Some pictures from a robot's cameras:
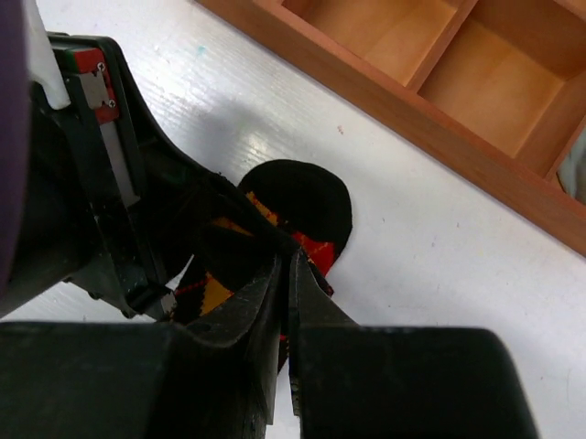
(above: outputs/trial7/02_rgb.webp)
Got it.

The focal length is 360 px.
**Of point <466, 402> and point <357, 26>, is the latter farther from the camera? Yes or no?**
yes

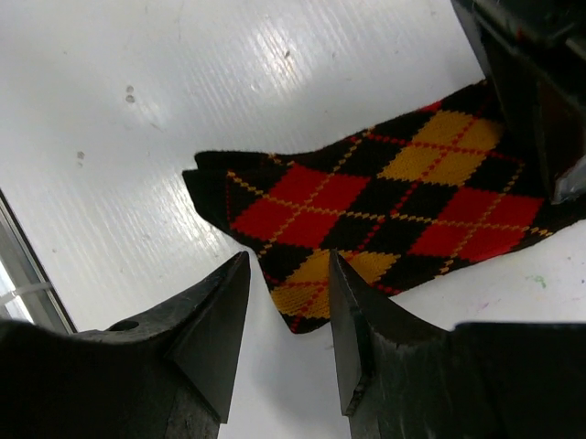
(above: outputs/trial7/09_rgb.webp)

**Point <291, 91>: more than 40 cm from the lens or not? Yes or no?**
no

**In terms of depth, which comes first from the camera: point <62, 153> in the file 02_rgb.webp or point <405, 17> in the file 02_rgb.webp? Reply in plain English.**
Depth-wise, of point <62, 153> in the file 02_rgb.webp and point <405, 17> in the file 02_rgb.webp, the nearer is point <62, 153> in the file 02_rgb.webp.

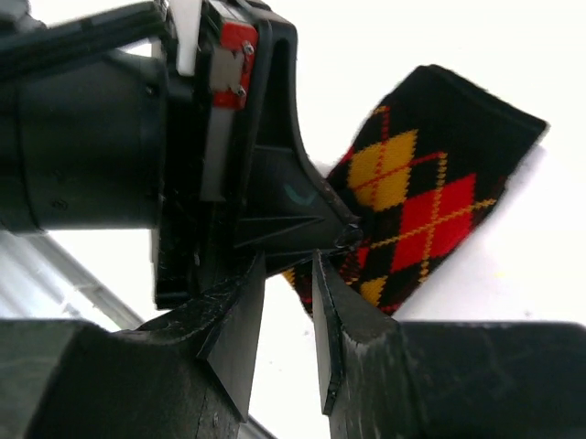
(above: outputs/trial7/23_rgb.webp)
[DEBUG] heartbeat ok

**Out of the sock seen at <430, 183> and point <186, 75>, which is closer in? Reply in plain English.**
Comparing the sock seen at <430, 183> with point <186, 75>, the nearer to the camera is point <186, 75>.

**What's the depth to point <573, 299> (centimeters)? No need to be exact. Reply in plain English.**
The z-distance from the camera to point <573, 299> is 17 cm.

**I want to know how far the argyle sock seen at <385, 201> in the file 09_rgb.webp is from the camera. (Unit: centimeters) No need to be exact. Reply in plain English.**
From where the picture was taken, the argyle sock seen at <385, 201> in the file 09_rgb.webp is about 16 cm away.

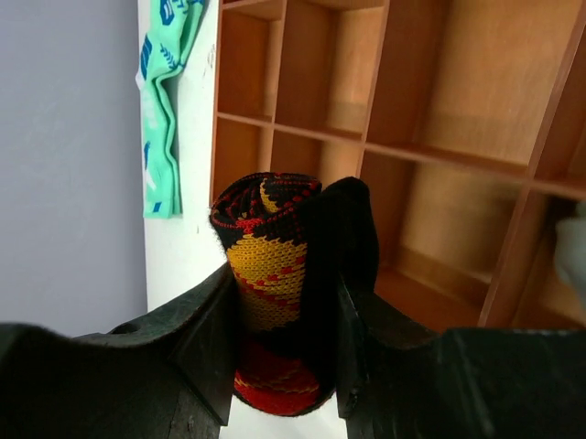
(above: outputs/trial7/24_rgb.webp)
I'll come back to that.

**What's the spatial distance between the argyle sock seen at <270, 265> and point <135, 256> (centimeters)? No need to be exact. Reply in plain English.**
The Euclidean distance from the argyle sock seen at <270, 265> to point <135, 256> measures 70 cm.

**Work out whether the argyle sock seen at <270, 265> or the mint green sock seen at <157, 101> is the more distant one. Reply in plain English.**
Comparing how far the argyle sock seen at <270, 265> and the mint green sock seen at <157, 101> are from the camera, the farther is the mint green sock.

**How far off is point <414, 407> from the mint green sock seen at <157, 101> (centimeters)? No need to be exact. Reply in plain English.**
The direct distance between the mint green sock seen at <157, 101> and point <414, 407> works out to 52 cm.

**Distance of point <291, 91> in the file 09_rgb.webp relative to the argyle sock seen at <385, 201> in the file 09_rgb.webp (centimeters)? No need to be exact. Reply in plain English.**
A string stretched from the argyle sock seen at <385, 201> in the file 09_rgb.webp to point <291, 91> in the file 09_rgb.webp would measure 7 cm.

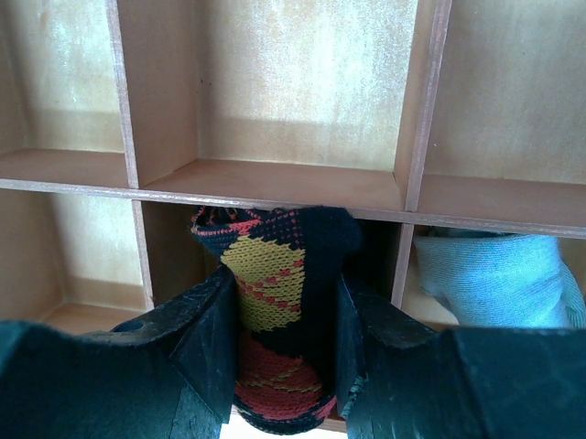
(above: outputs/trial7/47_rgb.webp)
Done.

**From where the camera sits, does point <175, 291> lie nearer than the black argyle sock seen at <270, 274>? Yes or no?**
no

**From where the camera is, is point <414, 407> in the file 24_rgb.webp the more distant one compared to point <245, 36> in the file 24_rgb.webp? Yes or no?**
no

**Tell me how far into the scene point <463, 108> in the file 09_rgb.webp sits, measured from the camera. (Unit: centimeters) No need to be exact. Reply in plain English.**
Seen from the camera, point <463, 108> in the file 09_rgb.webp lies at a depth of 16 cm.

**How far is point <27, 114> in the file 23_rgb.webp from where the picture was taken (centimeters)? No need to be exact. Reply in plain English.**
The image puts point <27, 114> in the file 23_rgb.webp at a depth of 9 cm.

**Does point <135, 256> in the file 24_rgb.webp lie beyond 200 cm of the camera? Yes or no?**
no

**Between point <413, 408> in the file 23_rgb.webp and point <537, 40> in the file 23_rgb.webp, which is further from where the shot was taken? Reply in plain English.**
When point <537, 40> in the file 23_rgb.webp and point <413, 408> in the file 23_rgb.webp are compared by camera distance, the farther is point <537, 40> in the file 23_rgb.webp.

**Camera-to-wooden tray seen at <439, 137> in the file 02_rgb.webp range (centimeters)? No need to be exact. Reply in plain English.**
The depth of the wooden tray seen at <439, 137> in the file 02_rgb.webp is 20 cm.

